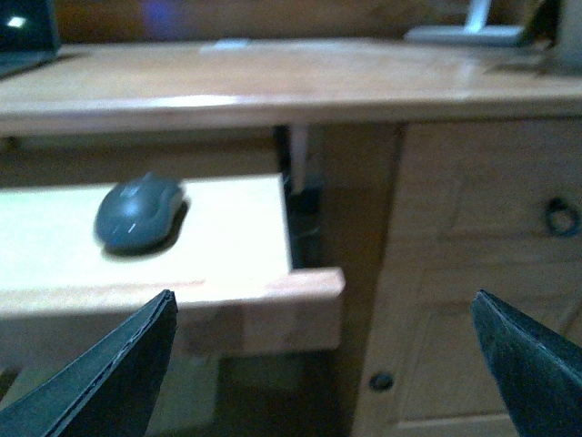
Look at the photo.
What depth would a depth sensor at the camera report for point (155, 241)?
I'd estimate 26.3 cm.

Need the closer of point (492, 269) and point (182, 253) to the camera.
Point (182, 253) is closest.

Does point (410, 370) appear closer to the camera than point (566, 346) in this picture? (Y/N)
N

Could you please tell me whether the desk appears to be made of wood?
Yes, it looks wooden.

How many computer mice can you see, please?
There is one computer mouse in view.

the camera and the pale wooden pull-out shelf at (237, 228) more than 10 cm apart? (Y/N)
Y

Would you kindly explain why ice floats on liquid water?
Ice floats because water expands as it freezes, making ice less dense than liquid water.

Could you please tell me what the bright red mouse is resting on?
The mouse is actually dark rather than bright red, and it is resting on a pale pull-out shelf.

